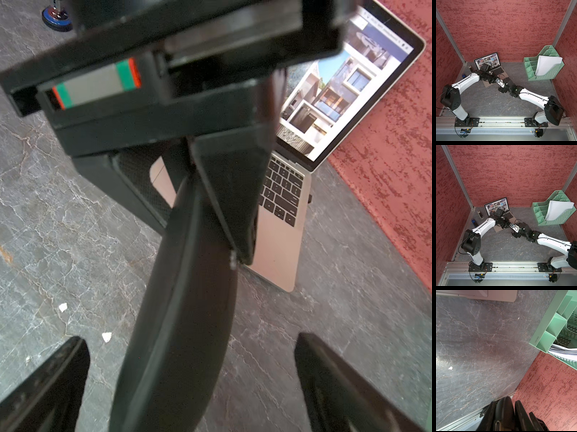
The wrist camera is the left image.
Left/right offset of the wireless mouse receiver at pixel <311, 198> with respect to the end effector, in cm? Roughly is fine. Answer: 20 to the right
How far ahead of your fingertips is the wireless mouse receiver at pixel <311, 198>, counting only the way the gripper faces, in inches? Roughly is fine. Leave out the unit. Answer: 12
